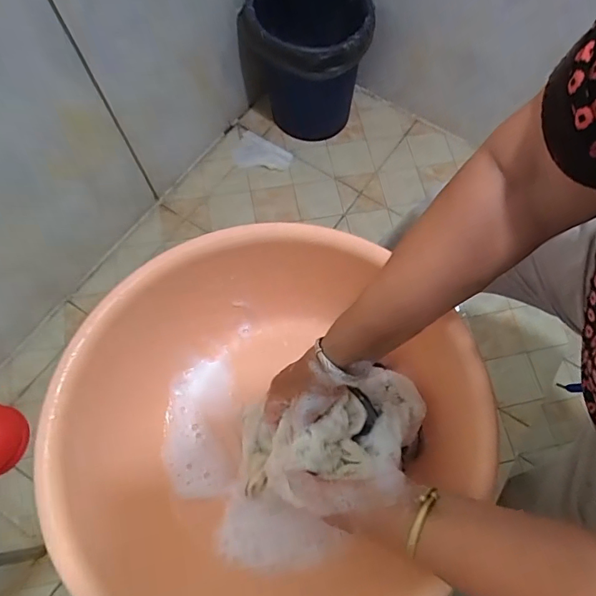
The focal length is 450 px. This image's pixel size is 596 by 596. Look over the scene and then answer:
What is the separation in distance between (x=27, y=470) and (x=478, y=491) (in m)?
0.884

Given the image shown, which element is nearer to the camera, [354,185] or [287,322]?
[287,322]

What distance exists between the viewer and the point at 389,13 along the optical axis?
3.554ft

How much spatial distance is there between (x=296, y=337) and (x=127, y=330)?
19.1cm

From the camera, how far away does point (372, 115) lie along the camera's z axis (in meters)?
1.316

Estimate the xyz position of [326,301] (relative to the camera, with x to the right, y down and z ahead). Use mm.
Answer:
(36, 6, 522)

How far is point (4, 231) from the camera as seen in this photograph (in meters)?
0.848

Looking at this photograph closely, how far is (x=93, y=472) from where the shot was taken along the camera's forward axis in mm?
401

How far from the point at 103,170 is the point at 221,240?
67.2 cm

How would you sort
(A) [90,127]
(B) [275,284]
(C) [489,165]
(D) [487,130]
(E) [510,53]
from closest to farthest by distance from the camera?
1. (C) [489,165]
2. (B) [275,284]
3. (A) [90,127]
4. (E) [510,53]
5. (D) [487,130]

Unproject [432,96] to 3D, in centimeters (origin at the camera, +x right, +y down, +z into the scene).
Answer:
(35.4, -52.2, 117.0)

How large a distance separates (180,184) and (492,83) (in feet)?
2.731

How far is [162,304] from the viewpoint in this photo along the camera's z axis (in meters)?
0.473

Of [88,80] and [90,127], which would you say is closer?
[88,80]

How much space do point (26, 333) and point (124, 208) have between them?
1.147 ft

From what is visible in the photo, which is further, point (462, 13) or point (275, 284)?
point (462, 13)

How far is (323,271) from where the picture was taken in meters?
0.488

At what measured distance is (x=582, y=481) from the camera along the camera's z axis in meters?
0.600

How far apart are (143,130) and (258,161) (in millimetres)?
325

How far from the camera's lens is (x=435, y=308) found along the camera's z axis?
33.8 centimetres

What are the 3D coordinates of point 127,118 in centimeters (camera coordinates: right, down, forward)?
(-32.6, -34.7, 94.4)

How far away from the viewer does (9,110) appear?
0.783 m

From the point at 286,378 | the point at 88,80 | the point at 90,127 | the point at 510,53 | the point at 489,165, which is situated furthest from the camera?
the point at 510,53
